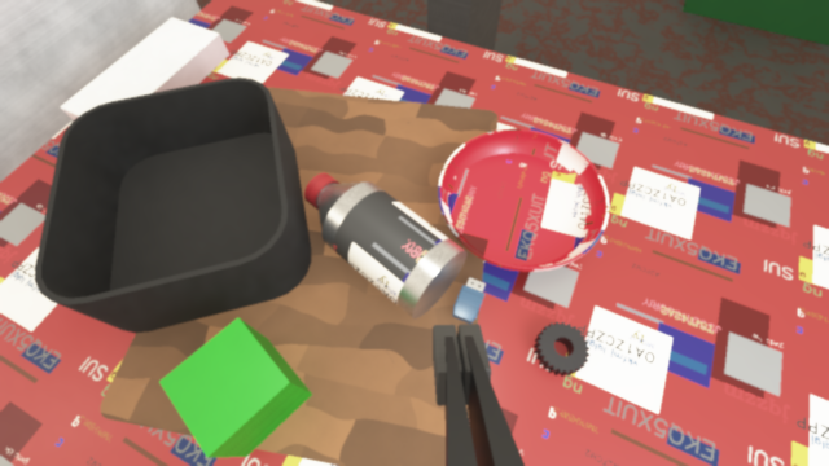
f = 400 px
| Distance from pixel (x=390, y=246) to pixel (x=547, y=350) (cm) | 13.9 |
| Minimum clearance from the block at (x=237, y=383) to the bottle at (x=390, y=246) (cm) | 8.2 |
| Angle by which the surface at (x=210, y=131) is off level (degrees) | 90 |
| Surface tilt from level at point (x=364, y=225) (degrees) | 19 |
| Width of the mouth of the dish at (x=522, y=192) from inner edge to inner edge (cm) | 14.2 |
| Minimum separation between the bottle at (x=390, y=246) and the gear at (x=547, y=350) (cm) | 7.7 |
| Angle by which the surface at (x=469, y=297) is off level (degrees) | 1 |
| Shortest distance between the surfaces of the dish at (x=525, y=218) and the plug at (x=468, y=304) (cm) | 1.7 |
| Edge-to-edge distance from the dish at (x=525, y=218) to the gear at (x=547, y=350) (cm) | 4.1 |
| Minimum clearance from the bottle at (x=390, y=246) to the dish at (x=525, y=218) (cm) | 1.1 |
